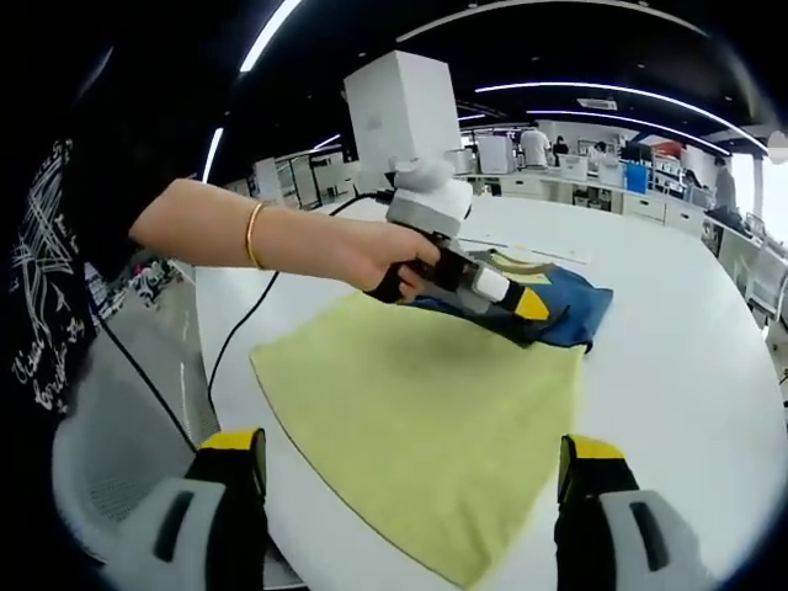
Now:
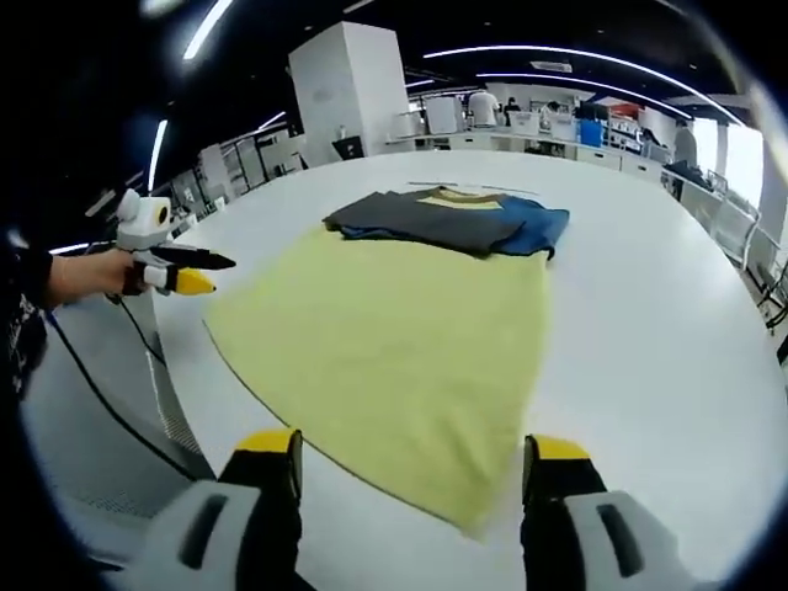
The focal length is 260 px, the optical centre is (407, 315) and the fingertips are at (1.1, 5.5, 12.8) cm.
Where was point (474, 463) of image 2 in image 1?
[482, 544]
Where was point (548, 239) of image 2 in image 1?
[588, 331]
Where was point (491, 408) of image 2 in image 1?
[506, 502]
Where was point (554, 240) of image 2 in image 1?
[594, 331]
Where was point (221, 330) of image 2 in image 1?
[266, 374]
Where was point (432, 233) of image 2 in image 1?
[480, 311]
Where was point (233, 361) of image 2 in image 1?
[276, 406]
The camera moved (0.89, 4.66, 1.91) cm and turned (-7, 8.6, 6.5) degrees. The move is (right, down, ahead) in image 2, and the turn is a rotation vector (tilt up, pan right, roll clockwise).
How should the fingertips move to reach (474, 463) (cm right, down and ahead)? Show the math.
Match in image 1: (482, 544)
Lens distortion: too large to triangulate
Depth ≈ 11.1 cm
Right of the camera ≈ 3.3 cm
Down from the camera ≈ 7.4 cm
From the fingertips = (right, down, depth) - fingertips = (3.3, 7.4, 11.1) - (1.1, 5.5, 12.8) = (2.2, 1.9, -1.7) cm
Between the fingers? no
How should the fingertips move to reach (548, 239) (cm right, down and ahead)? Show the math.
Match in image 1: (588, 331)
Lens distortion: too large to triangulate
Depth ≈ 23.5 cm
Right of the camera ≈ 14.7 cm
Down from the camera ≈ -7.9 cm
From the fingertips = (right, down, depth) - fingertips = (14.7, -7.9, 23.5) - (1.1, 5.5, 12.8) = (13.6, -13.4, 10.7) cm
Between the fingers? no
